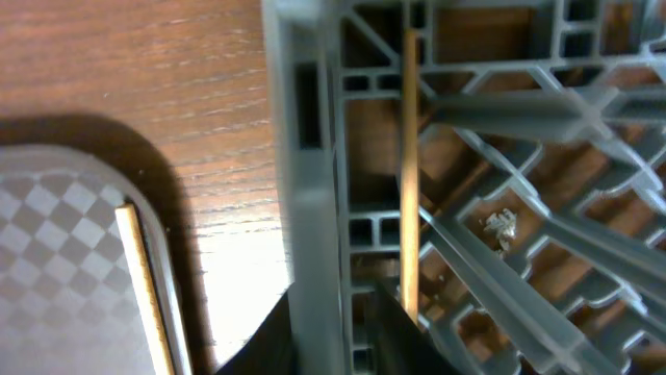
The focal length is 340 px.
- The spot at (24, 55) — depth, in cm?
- 14.6 cm
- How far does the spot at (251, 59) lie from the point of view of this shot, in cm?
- 14.9 cm
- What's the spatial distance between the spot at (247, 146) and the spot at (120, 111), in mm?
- 59 mm
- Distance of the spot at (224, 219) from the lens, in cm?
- 16.5 cm
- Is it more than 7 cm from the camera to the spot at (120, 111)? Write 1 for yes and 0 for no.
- 1
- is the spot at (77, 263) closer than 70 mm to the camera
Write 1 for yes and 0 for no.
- 0
